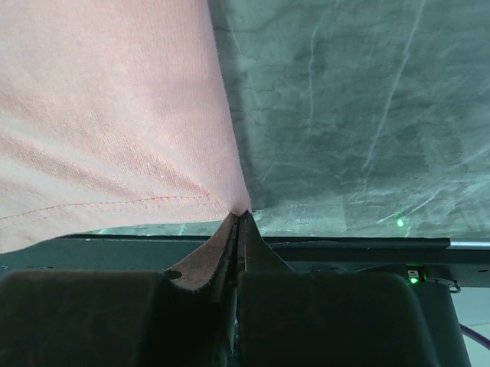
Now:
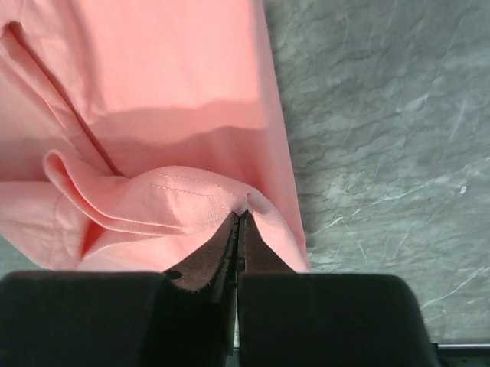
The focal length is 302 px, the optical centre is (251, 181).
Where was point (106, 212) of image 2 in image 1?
out of view
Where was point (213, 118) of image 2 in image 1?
out of view
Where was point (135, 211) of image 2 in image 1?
out of view
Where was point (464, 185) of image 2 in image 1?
out of view
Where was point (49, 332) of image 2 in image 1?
on the gripper
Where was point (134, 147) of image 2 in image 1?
out of view
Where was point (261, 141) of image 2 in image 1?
out of view
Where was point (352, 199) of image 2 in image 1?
out of view
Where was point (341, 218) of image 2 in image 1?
out of view
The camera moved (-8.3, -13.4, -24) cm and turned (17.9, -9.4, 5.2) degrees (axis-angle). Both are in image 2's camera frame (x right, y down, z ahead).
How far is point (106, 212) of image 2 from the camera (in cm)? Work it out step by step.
Match in image 1: out of view, so can't triangulate
Estimated depth ≈ 15.6 cm
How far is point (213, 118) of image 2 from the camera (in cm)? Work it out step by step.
Match in image 1: out of view, so can't triangulate
Estimated depth ≈ 17.5 cm
